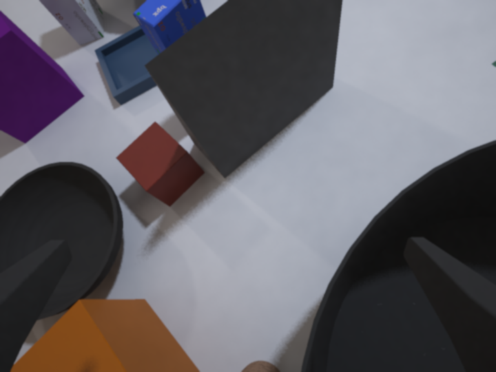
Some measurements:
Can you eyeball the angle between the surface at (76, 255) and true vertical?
90°
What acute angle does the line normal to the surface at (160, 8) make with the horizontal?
90°
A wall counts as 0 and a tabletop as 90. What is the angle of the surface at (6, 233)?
29°
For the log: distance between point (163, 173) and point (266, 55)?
111 mm
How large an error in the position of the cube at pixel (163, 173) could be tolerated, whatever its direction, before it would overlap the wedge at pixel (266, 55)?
10 mm
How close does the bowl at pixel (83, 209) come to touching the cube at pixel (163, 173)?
18 mm
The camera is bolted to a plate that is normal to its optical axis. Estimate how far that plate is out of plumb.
67°
